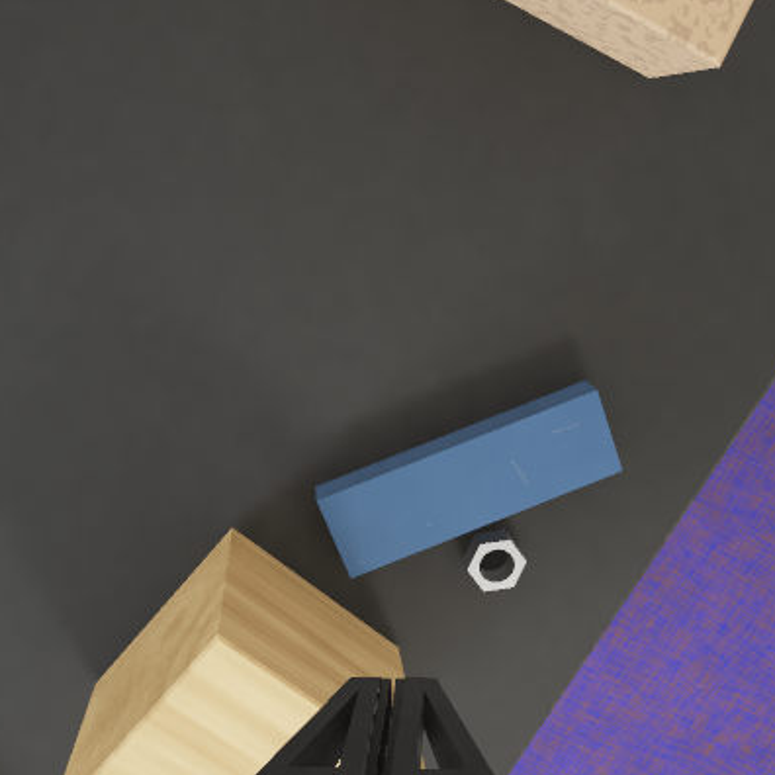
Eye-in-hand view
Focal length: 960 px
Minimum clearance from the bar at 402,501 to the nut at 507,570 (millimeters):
5 millimetres
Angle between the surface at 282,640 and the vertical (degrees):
0 deg
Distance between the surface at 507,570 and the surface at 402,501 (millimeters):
35 millimetres
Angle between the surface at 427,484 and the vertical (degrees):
90 deg
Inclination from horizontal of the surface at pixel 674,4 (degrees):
0 deg
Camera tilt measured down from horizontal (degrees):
75 deg
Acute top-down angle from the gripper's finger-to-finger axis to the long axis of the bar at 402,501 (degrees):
20 deg
